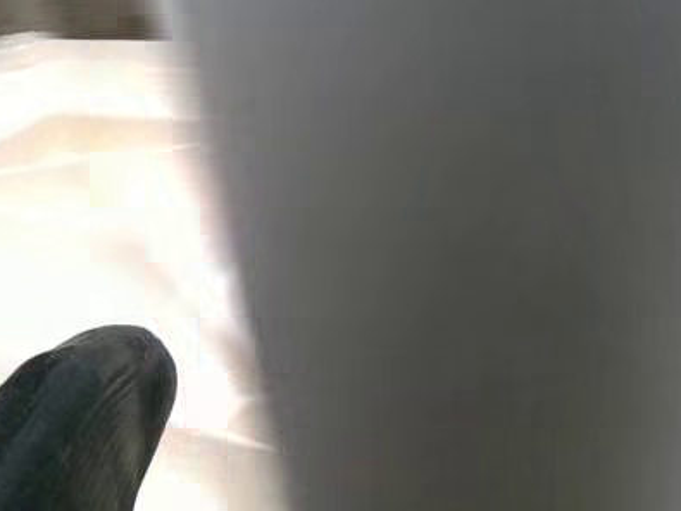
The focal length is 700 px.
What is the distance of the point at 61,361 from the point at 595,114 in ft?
0.192

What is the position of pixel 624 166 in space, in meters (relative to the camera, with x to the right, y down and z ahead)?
(0.020, -0.006, 0.050)

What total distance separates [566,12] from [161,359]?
0.067m

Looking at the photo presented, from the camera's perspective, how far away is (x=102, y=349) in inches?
3.17

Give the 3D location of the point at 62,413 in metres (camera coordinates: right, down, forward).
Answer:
(-0.027, 0.015, 0.067)

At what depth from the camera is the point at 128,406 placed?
3.05 inches

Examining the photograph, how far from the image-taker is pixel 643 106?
48mm

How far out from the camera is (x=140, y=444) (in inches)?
3.27

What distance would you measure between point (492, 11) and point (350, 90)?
11mm

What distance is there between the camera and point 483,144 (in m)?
0.051

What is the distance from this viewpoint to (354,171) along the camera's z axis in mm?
53

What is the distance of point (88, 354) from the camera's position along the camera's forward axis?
77mm

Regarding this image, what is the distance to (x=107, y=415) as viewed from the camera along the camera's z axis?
7.3 cm

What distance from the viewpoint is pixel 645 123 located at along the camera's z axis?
0.159 feet

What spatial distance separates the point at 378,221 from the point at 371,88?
11 mm

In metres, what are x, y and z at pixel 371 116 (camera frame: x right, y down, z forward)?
(0.002, -0.010, 0.050)
